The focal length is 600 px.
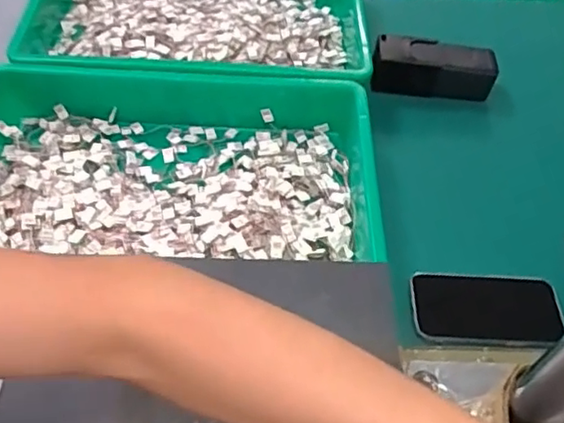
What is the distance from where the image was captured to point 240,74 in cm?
70.2

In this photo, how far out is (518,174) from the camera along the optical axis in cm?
71.0

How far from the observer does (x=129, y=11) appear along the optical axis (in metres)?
0.810

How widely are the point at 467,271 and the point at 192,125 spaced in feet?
1.187

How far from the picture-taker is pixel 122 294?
304mm

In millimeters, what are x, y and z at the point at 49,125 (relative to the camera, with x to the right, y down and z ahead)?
(-280, -104, 708)

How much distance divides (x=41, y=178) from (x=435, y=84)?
51.4cm

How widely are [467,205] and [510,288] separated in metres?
0.111

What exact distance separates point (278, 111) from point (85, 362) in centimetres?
48.2

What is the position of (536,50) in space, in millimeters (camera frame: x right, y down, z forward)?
(371, -234, 874)

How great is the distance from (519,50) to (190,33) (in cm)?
48.5

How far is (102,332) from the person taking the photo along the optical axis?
292mm

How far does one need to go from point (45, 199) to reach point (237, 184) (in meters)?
0.206

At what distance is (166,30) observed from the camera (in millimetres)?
774

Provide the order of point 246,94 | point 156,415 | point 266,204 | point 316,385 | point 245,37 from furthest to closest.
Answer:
point 245,37
point 246,94
point 266,204
point 156,415
point 316,385

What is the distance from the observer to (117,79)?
27.03 inches

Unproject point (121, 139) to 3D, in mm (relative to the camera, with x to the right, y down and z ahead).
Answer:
(-192, -86, 711)

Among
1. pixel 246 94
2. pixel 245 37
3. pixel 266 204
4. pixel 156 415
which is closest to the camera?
pixel 156 415

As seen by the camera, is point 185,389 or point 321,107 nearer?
point 185,389

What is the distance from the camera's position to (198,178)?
2.230ft

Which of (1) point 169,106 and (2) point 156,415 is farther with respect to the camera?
(1) point 169,106

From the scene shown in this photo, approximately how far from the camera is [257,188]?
66.1 cm

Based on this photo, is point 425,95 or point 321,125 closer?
point 321,125
